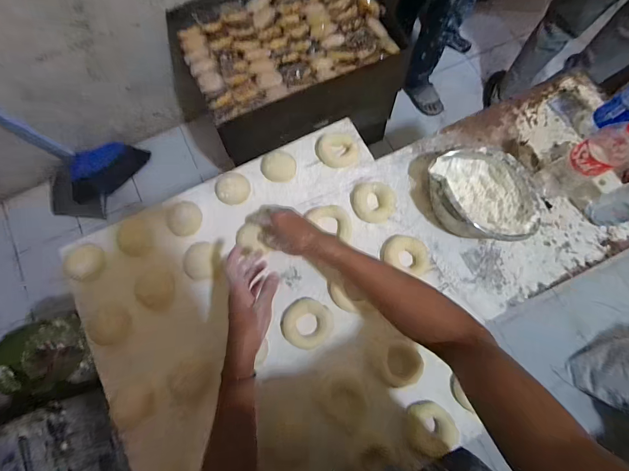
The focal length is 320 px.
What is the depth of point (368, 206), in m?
0.571
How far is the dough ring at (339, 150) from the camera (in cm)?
60.1
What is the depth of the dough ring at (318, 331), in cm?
52.7
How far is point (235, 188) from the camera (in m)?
0.570
